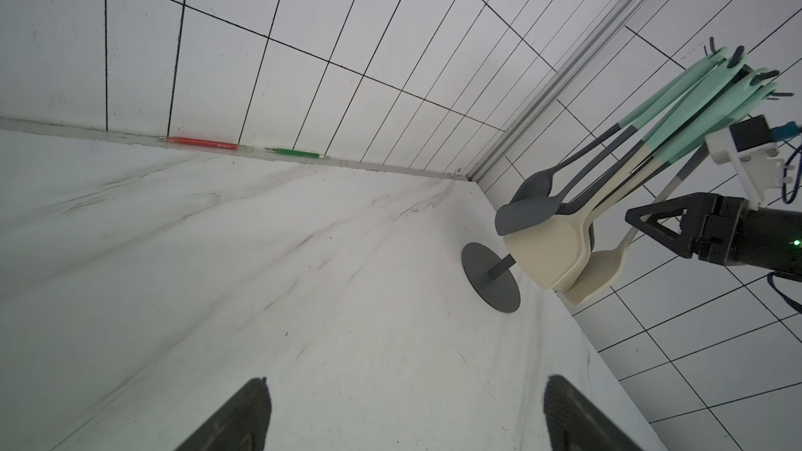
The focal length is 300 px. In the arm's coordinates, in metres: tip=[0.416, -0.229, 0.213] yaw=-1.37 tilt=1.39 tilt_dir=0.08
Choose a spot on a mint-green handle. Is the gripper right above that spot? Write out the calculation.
Mint-green handle: at (712, 83)
Going straight down, the gripper lands: below the picture
Error right in the picture ≈ 0.278 m
Error up in the picture ≈ 0.290 m
Picture right, in the arm's axes = (cos(yaw), sin(yaw)) = (cos(-1.37), sin(-1.37)) = (0.199, -0.980)
Picture up, in the arm's axes = (-sin(yaw), cos(yaw)) = (0.980, 0.199)
Move = error right × picture right + error up × picture up = 0.278 × (0.199, -0.980) + 0.290 × (0.980, 0.199) = (0.340, -0.215) m
New position = tip + move = (0.416, -0.229) + (0.340, -0.215) = (0.756, -0.444) m
Length of the move = √(0.340² + (-0.215)²) = 0.402 m
Lined up (within 0.02 m)? 0.402 ≥ 0.02, so no
